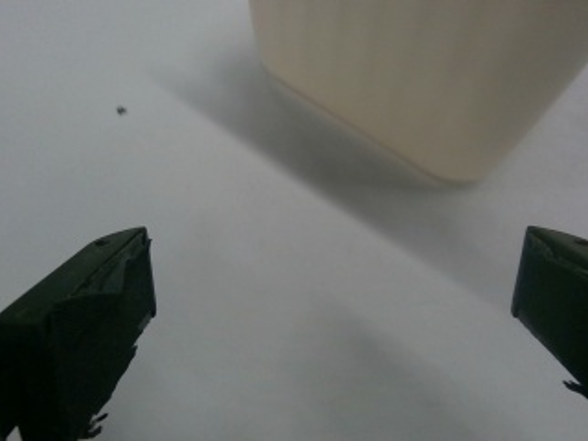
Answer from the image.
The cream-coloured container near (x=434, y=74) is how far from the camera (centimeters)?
13.4

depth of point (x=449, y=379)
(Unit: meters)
0.138

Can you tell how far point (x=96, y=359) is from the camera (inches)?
2.7

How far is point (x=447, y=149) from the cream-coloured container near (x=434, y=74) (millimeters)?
33

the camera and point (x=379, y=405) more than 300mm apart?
no

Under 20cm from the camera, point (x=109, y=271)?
yes

